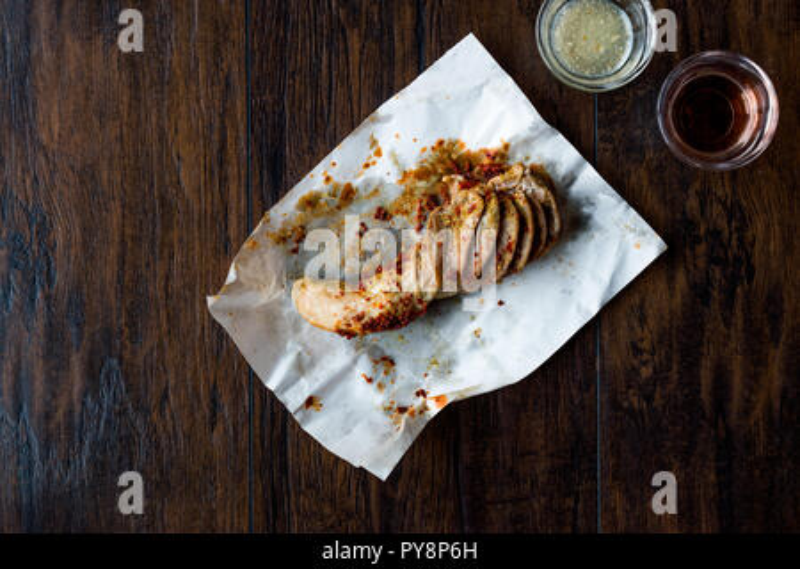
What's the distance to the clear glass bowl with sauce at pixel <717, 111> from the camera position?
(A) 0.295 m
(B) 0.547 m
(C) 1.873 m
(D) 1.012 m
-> B
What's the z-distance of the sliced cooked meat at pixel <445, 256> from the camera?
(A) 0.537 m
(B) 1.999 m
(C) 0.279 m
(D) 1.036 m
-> A
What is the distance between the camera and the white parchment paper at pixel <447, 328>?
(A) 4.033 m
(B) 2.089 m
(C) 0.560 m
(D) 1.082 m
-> C
